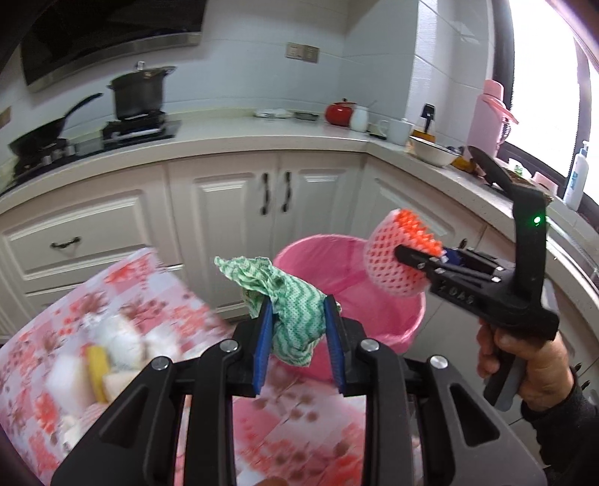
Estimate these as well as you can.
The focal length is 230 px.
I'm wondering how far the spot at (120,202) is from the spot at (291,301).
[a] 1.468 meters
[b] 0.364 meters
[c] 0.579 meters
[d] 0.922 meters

[c]

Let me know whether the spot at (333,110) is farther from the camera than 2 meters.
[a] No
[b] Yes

[a]

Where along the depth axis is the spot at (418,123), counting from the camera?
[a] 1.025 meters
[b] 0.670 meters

[b]

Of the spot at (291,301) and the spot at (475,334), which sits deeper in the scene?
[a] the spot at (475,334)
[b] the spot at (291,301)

[a]

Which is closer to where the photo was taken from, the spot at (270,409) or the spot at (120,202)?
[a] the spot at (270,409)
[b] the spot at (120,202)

[a]

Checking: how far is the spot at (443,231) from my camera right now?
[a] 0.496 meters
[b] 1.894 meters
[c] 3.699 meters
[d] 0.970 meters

[a]

